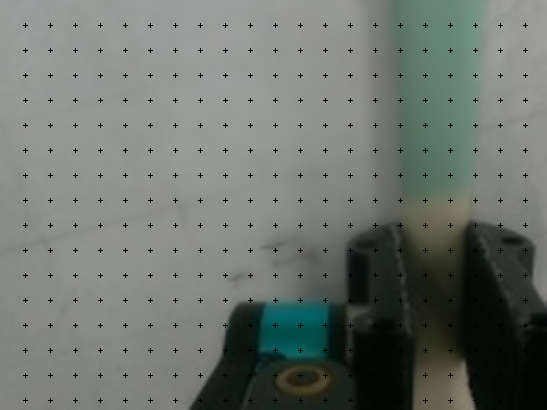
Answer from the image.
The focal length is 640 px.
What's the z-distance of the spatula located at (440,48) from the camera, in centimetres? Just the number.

10.1

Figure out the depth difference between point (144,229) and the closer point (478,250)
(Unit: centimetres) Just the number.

3.0

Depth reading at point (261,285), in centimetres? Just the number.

11.0

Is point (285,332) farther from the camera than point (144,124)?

No

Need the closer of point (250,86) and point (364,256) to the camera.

point (364,256)

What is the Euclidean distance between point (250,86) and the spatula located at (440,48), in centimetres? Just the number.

3.1

